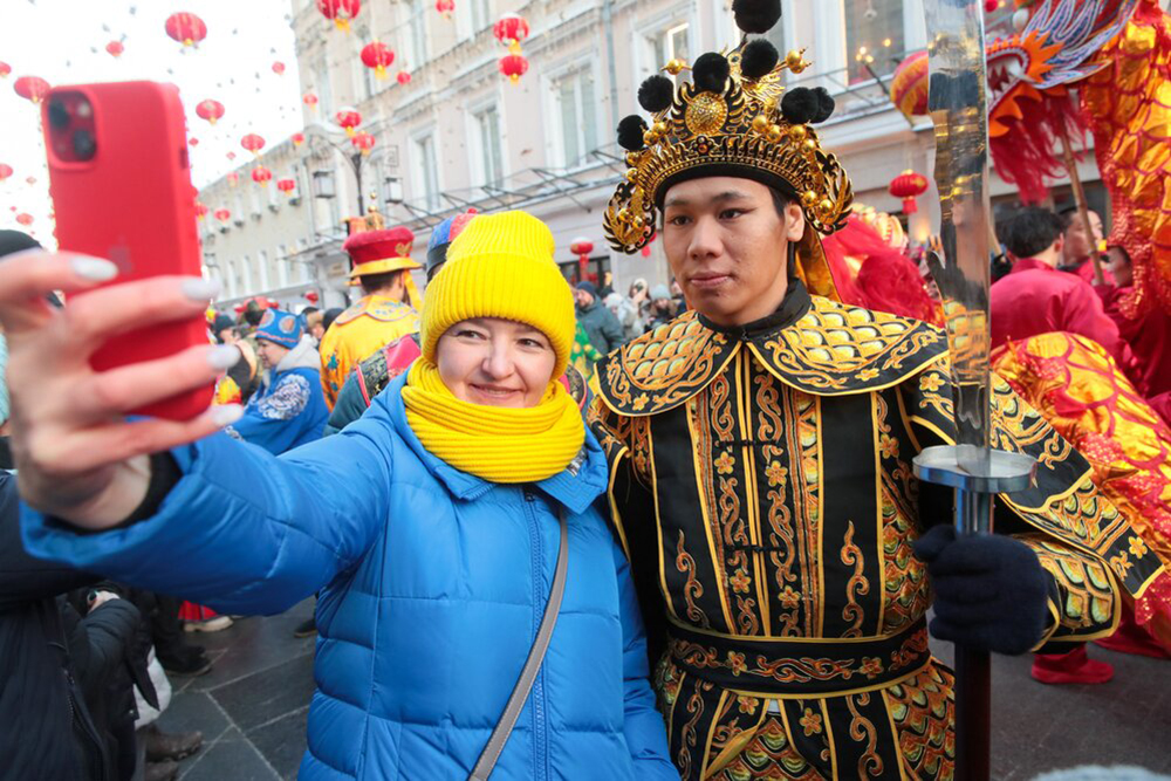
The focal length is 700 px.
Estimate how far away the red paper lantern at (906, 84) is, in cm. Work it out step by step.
Edge pixels: (912, 53), (912, 118)
Real span: about 33.6 cm
Span in the image = 118 - 53 = 65 px
Depth = focal length * real span / span in the image = 700 * 33.6 / 65 = 361.8 cm
